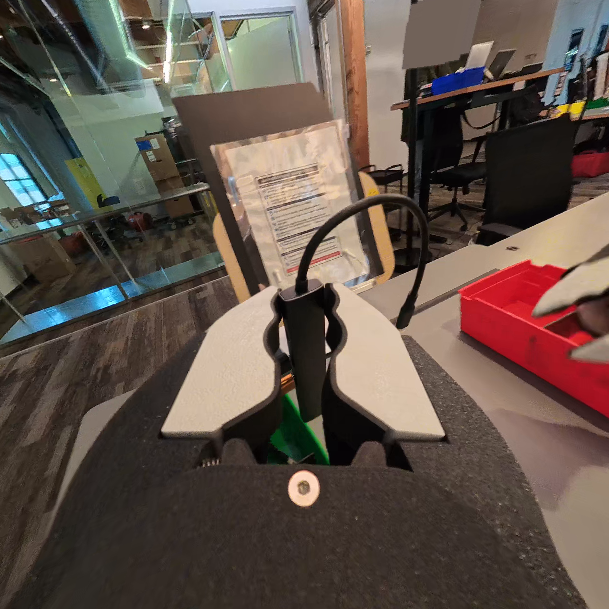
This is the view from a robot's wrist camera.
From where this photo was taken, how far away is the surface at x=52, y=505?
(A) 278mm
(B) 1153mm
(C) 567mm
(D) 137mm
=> B
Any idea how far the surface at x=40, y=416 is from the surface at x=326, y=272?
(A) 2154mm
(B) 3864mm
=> A
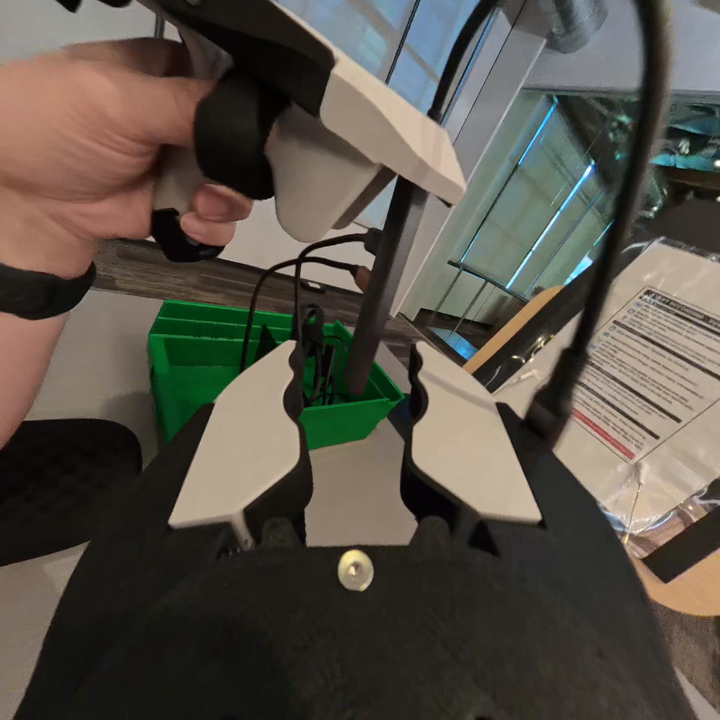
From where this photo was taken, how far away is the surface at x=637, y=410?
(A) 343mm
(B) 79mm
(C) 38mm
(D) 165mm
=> A
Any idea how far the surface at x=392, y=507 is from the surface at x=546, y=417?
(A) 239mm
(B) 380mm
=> B
